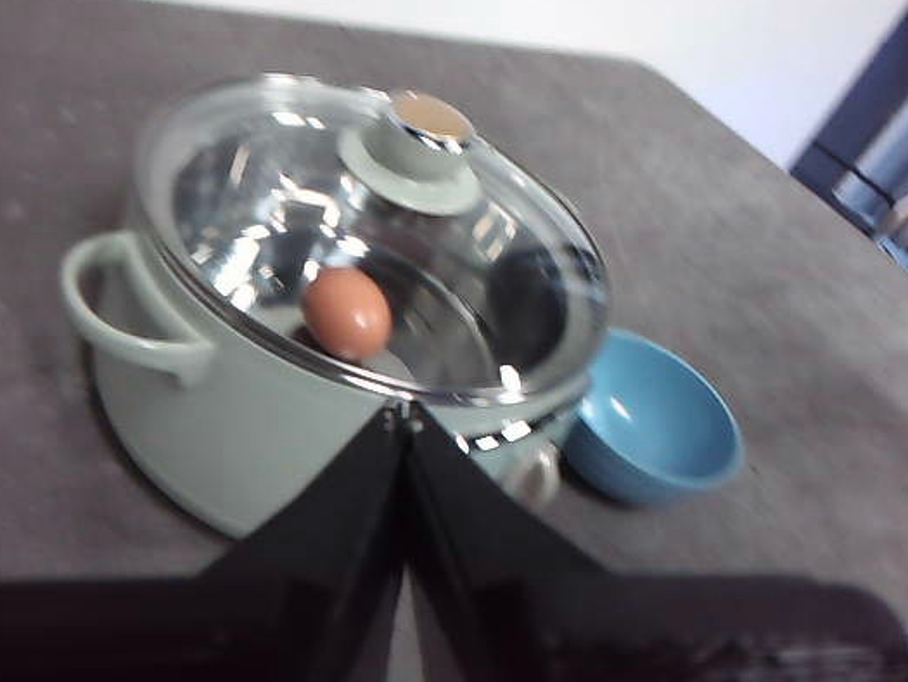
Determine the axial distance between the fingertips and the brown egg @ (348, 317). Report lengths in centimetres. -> 25.2 centimetres
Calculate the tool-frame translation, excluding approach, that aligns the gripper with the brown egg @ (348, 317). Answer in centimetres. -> left 2.7 centimetres and down 9.3 centimetres
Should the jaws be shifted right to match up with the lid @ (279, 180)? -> no
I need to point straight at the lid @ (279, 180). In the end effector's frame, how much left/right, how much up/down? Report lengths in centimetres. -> left 6.9 centimetres and down 3.7 centimetres
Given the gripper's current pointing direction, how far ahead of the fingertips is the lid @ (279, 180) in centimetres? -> 31.4 centimetres
